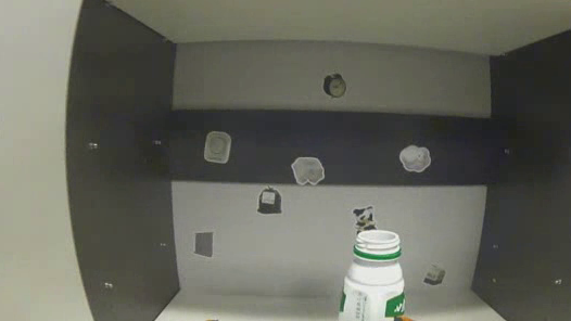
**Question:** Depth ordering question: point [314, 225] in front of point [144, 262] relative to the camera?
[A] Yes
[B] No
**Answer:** B

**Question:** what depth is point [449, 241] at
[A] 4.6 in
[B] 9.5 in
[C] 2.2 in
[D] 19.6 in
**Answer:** D

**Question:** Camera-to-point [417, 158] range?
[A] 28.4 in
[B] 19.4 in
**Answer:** B

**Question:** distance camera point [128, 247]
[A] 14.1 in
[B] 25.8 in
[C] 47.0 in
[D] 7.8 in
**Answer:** A

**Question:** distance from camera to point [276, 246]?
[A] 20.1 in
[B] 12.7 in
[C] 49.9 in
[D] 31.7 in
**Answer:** A

